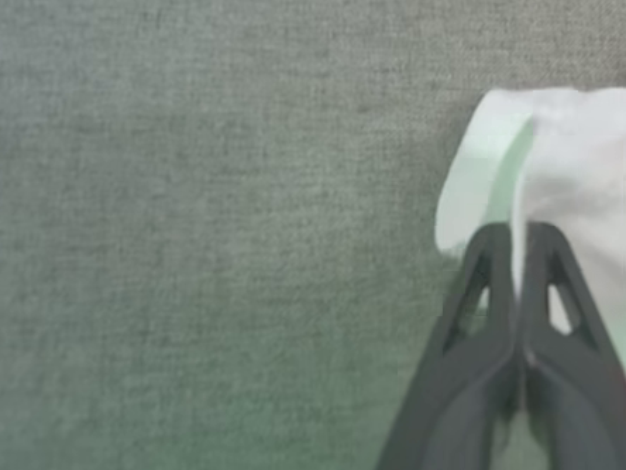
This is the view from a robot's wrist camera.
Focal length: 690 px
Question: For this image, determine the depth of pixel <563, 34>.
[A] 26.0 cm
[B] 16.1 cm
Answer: B

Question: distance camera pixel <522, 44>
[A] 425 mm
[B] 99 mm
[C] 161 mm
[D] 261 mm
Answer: C

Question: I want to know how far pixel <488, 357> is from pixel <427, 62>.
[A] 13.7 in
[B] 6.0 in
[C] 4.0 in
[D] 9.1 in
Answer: C

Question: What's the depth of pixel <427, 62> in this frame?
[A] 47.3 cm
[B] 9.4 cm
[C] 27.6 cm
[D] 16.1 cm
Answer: D

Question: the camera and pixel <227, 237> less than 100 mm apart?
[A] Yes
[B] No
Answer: B

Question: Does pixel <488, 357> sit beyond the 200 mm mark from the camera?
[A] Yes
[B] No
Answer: B

